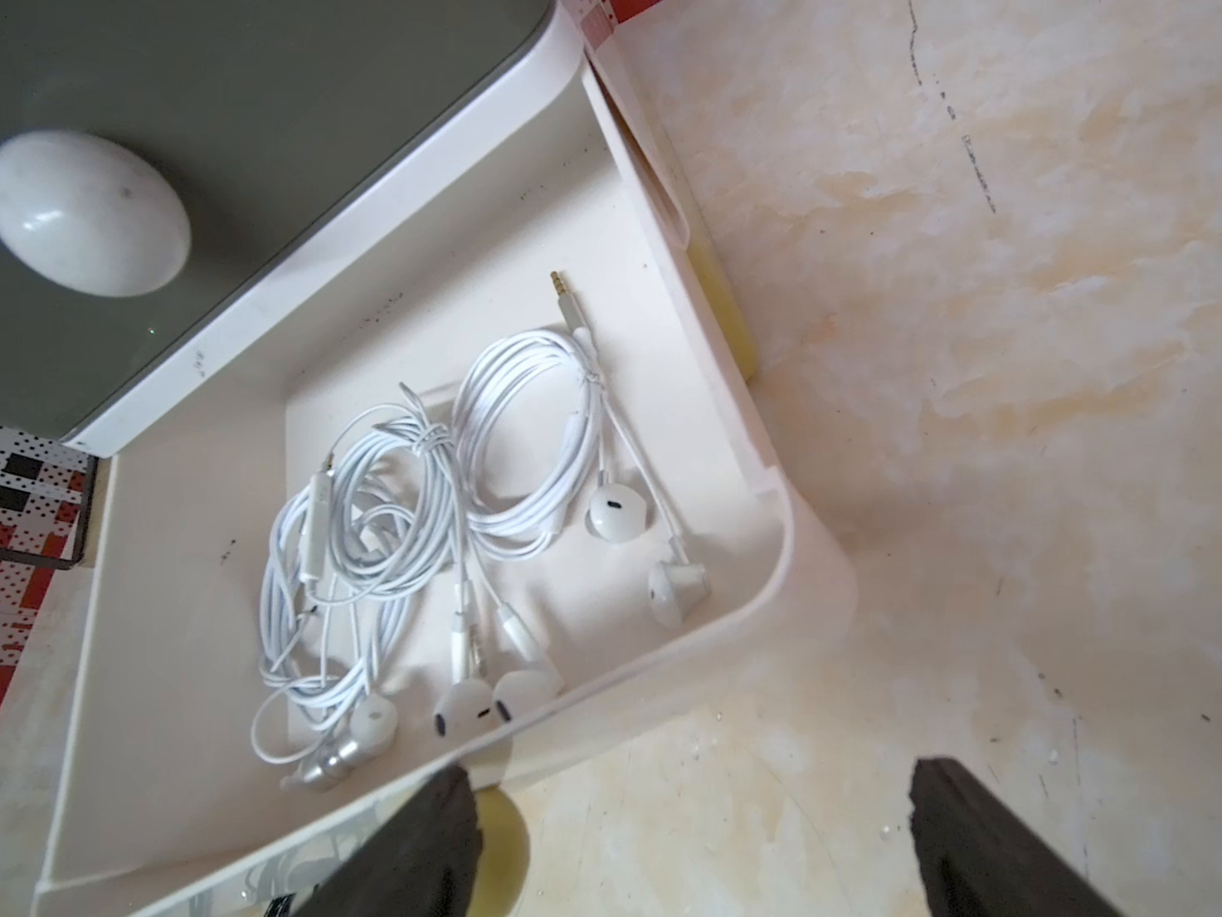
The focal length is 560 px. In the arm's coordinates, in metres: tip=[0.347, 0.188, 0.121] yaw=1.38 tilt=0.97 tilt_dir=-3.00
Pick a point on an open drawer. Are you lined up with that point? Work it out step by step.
Open drawer: pixel (785, 553)
Spot straight below the gripper: (835, 790)
Error right in the image ~ 0.024 m (as if seen from straight overhead; perspective puts the point's pixel left of the landing spot)
Error up in the image ~ 0.033 m
Image right, in the arm's axes = (cos(yaw), sin(yaw)) = (cos(1.38), sin(1.38)) = (0.190, 0.982)
Image up, in the arm's axes = (-sin(yaw), cos(yaw)) = (-0.982, 0.190)
Move = error right * image right + error up * image up = 0.024 * (0.190, 0.982) + 0.033 * (-0.982, 0.190) = (-0.028, 0.030) m
Target = tip + move = (0.347, 0.188) + (-0.028, 0.030) = (0.319, 0.218) m
Length of the move = sqrt((-0.028)**2 + 0.030**2) = 0.041 m
Lined up (within 0.02 m)? 0.041 >= 0.02, so no
